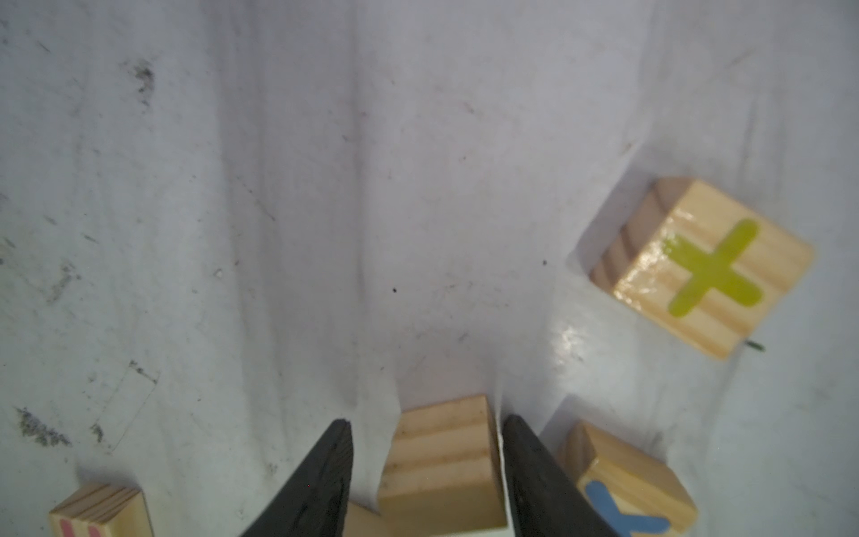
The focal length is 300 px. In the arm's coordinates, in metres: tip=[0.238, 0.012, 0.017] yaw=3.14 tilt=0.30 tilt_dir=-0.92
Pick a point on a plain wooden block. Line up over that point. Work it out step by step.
Plain wooden block: pixel (105, 509)
Where the gripper would land: (426, 435)
Gap right in the image ≈ -0.134 m
Gap up in the image ≈ -0.051 m
Image right, in the arm's axes = (cos(yaw), sin(yaw)) = (cos(3.14), sin(3.14)) = (-1.000, 0.002)
Image up, in the arm's axes = (-sin(yaw), cos(yaw)) = (-0.002, -1.000)
Move = gap right × image right + gap up × image up = -0.134 × (-1.000, 0.002) + (-0.051) × (-0.002, -1.000) = (0.134, 0.051) m
New position = tip + move = (0.238, 0.012) + (0.134, 0.051) = (0.372, 0.063) m
Distance to move = √(0.134² + 0.051²) = 0.143 m
Lined up before moving (within 0.02 m)? 0.143 ≥ 0.02, so no
